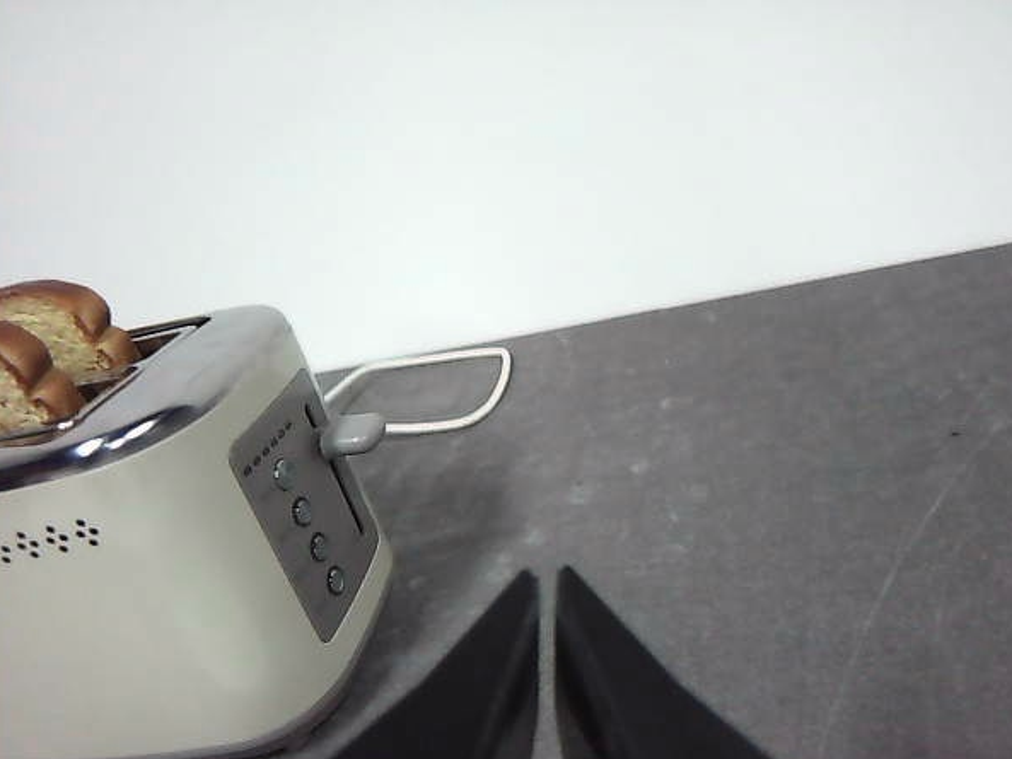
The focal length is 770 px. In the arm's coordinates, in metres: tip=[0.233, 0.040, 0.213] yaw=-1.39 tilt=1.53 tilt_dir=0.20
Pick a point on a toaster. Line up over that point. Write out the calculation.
Toaster: at (169, 548)
Spot straight below the gripper: below the image
Gap right in the image ≈ -0.171 m
Gap up in the image ≈ 0.158 m
Image right, in the arm's axes = (cos(yaw), sin(yaw)) = (cos(-1.39), sin(-1.39)) = (0.180, -0.984)
Image up, in the arm's axes = (-sin(yaw), cos(yaw)) = (0.984, 0.180)
Move = gap right × image right + gap up × image up = -0.171 × (0.180, -0.984) + 0.158 × (0.984, 0.180) = (0.125, 0.197) m
Goal = tip + move = (0.233, 0.040) + (0.125, 0.197) = (0.358, 0.237) m
Distance to move = √(0.125² + 0.197²) = 0.233 m
Lined up already (within 0.02 m)? 0.233 ≥ 0.02, so no
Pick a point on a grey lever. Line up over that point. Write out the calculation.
Grey lever: at (352, 435)
Spot straight below the gripper: below the image
Gap right in the image ≈ -0.116 m
Gap up in the image ≈ 0.239 m
Image right, in the arm's axes = (cos(yaw), sin(yaw)) = (cos(-1.39), sin(-1.39)) = (0.180, -0.984)
Image up, in the arm's axes = (-sin(yaw), cos(yaw)) = (0.984, 0.180)
Move = gap right × image right + gap up × image up = -0.116 × (0.180, -0.984) + 0.239 × (0.984, 0.180) = (0.214, 0.157) m
Goal = tip + move = (0.233, 0.040) + (0.214, 0.157) = (0.447, 0.197) m
Distance to move = √(0.214² + 0.157²) = 0.265 m
Lined up already (within 0.02 m)? 0.265 ≥ 0.02, so no
